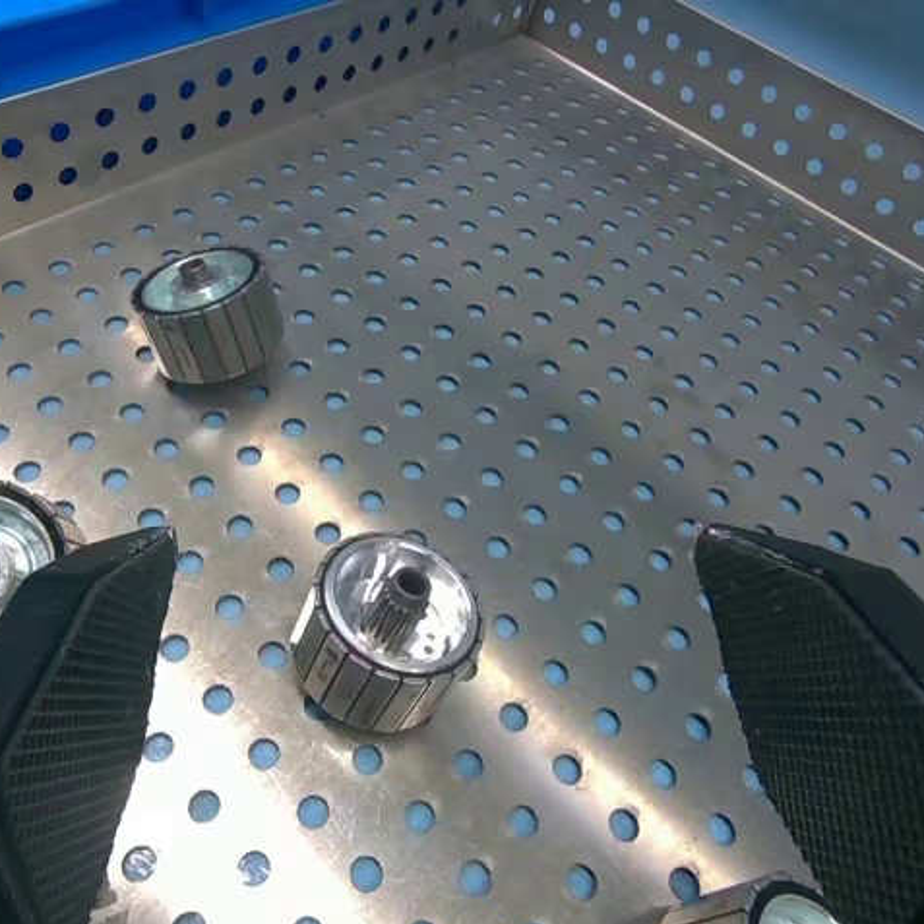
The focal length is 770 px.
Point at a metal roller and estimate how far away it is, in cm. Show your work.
Position in the image: (210, 314)
Opposite edges: (189, 254), (231, 379)
Apparent size = sqrt((231 - 189)**2 + (379 - 254)**2) = 132 px
Physical size ~ 3.8 cm
Depth = focal length * physical size / apparent size = 770 * 3.8 / 132 = 22.2 cm
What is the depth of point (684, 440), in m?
0.249
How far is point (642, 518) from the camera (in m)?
0.228
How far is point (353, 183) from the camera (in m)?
0.301
